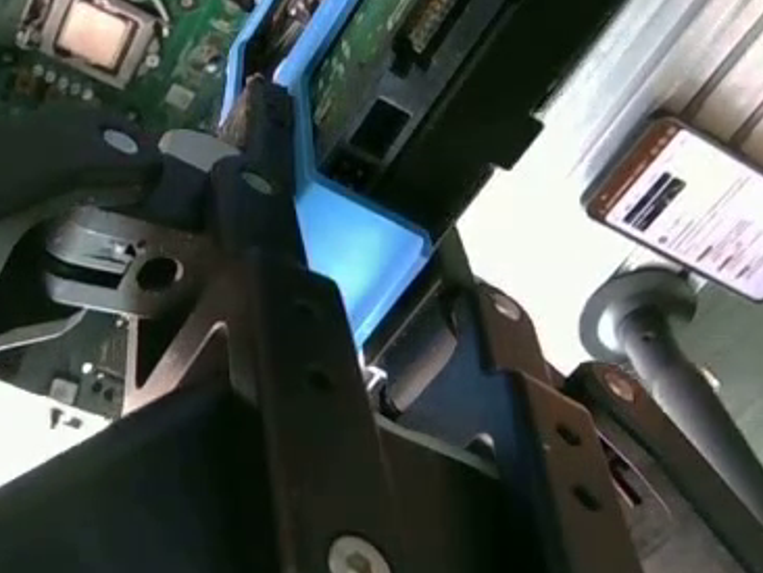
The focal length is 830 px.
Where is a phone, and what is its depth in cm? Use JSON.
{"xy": [709, 215], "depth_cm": 51.7}
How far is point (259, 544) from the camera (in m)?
0.067
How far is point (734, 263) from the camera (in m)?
0.538
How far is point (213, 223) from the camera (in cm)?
11.2
